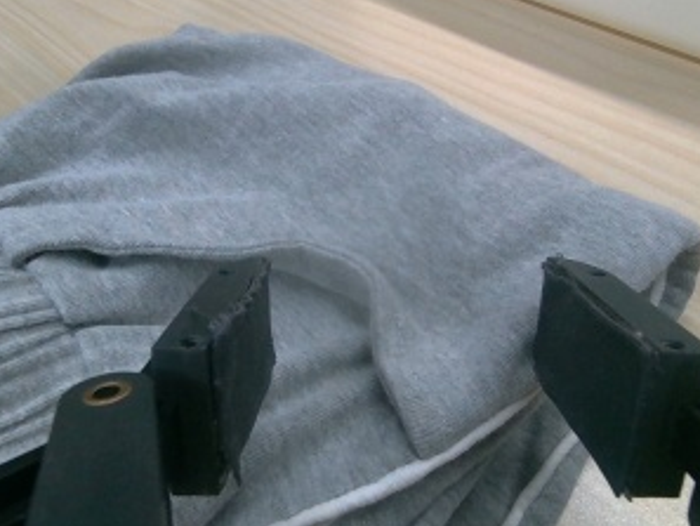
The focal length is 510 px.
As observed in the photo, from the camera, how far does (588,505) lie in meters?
0.10

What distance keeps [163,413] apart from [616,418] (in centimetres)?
6.2

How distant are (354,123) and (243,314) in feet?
0.28

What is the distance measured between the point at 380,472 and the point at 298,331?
0.101 feet

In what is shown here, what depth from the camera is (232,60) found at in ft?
0.61

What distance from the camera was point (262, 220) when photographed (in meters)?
0.12

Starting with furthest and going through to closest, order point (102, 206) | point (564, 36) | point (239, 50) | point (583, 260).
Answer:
point (564, 36) > point (239, 50) > point (102, 206) > point (583, 260)

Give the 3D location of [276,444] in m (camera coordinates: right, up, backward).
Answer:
(-0.013, -0.031, -0.088)

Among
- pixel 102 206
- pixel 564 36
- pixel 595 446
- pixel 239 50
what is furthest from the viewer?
pixel 564 36

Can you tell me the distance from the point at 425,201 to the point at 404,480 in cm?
6.2

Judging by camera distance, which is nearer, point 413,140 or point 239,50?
point 413,140

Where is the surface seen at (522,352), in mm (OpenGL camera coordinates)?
(31, -16, -93)

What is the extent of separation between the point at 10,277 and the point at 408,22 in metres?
0.20

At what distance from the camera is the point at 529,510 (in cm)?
9.8

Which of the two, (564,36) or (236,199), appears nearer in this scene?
(236,199)

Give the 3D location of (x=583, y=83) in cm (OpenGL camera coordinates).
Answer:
(9.1, 7.0, -19.6)

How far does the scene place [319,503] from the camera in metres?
0.09

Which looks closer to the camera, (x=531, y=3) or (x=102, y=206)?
(x=102, y=206)

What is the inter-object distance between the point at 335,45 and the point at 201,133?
0.348 ft

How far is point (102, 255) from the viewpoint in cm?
11.0

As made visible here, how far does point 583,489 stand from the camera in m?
0.10

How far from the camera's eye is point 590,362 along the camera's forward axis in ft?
0.26

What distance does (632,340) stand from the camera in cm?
7.0
